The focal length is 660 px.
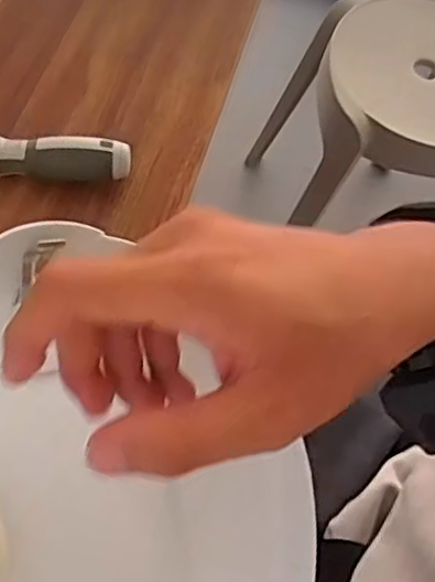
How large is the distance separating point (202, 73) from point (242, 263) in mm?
273

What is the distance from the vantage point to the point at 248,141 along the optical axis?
1382 millimetres

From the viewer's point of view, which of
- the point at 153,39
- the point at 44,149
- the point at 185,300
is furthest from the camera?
the point at 153,39

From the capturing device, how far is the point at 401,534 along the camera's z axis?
401mm

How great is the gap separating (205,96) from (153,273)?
0.270 metres

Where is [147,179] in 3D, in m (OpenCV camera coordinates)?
(-0.044, -0.071, 0.408)

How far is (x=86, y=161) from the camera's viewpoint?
0.381 meters

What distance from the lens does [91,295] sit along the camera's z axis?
0.649 ft

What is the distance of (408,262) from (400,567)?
20.6 centimetres

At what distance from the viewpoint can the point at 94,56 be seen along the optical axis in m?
0.432

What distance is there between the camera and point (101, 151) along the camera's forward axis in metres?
0.380

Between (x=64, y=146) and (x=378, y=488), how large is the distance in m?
0.297

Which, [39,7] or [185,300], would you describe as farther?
[39,7]

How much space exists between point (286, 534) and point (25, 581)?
0.113 meters

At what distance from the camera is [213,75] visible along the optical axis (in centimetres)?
44.6

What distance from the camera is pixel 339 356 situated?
219 millimetres

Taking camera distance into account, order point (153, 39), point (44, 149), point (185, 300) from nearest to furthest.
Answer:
point (185, 300)
point (44, 149)
point (153, 39)

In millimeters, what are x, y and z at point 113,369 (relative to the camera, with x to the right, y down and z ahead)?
(-39, 28, 253)

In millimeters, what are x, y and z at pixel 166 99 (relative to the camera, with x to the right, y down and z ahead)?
(-34, -129, 430)

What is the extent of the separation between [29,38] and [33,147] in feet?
0.383

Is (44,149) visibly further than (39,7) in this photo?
No

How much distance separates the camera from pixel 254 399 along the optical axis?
20.8 cm
